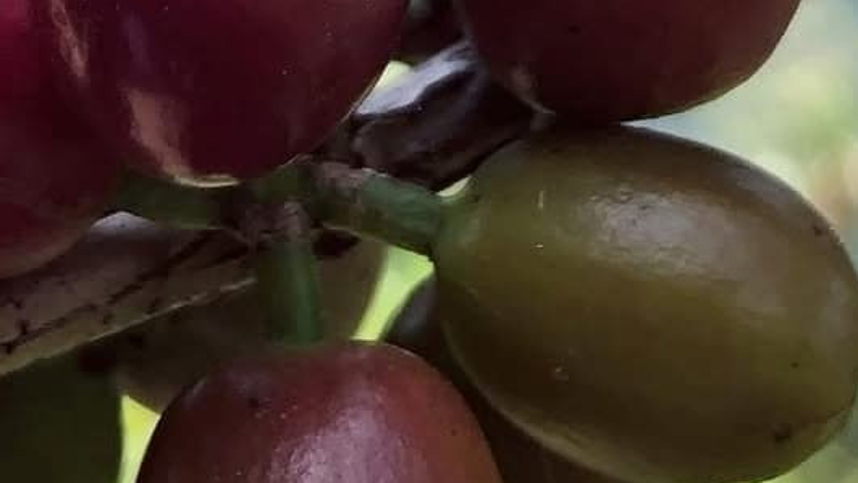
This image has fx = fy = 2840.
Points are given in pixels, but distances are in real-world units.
how far between point (159, 49) and point (385, 466)
Answer:
Close to 16mm.
Determine whether the green unripe coffee cherry @ (650, 309) is positioned at a distance of less than 190mm from the camera.
Answer:
Yes
is point (159, 49) closer than 70mm to the camera
Answer:
No
Estimate the distance that separates point (362, 16) and the green unripe coffee cherry @ (650, 309).
Answer:
Straight line: 14mm.
Estimate the camera's range to point (362, 16).
Answer:
94mm from the camera.
what depth is point (385, 466) at
Answer:
Approximately 94mm.
